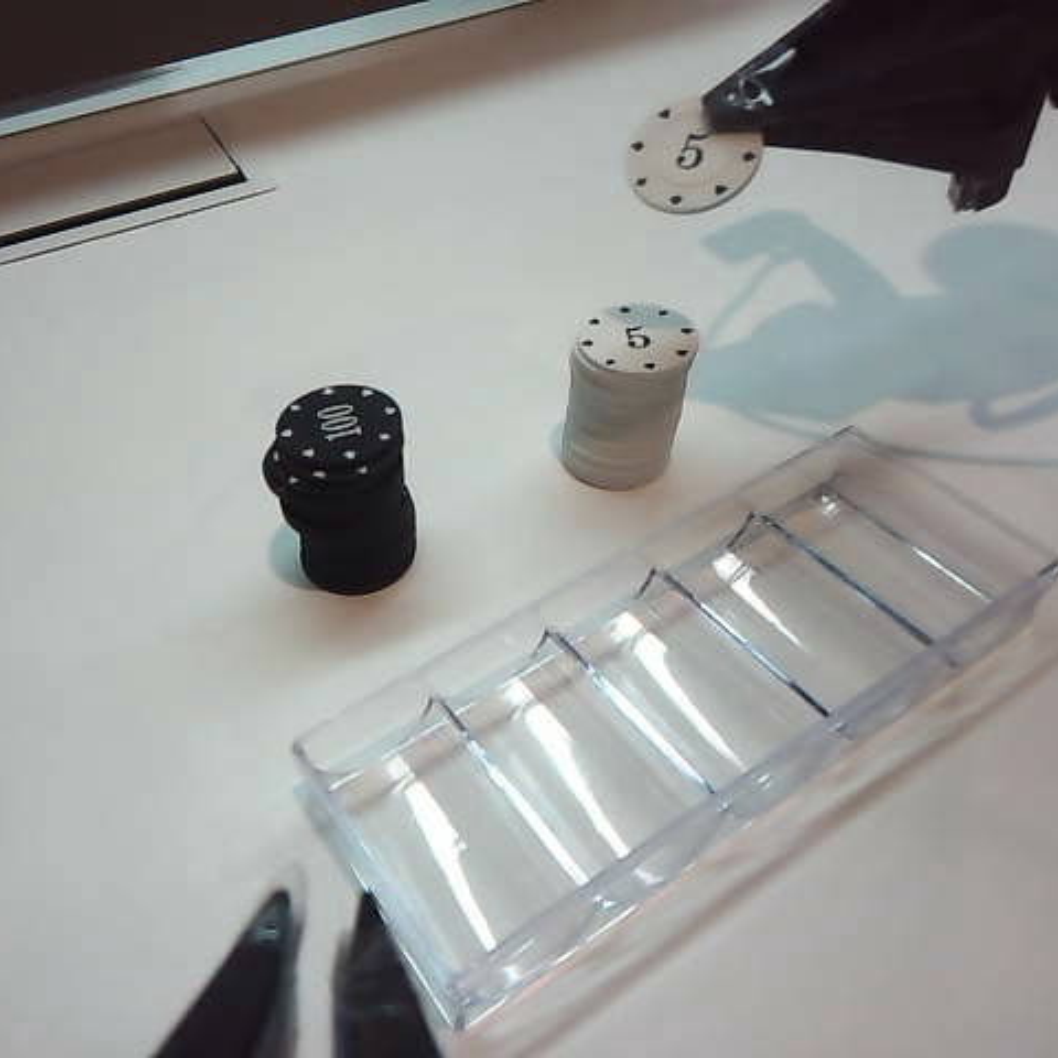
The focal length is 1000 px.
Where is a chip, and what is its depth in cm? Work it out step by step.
Position in the image: (693, 157)
Edge pixels: (635, 135), (741, 190)
Size in pixels = sqrt((741 - 635)^2 + (190 - 135)^2) = 119 px
Physical size ≈ 3.6 cm
Distance from the camera = focal length * physical size / size in pixels = 1000 * 3.6 / 119 = 30.3 cm
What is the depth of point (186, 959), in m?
0.24
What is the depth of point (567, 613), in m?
0.31
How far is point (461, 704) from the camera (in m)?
0.28
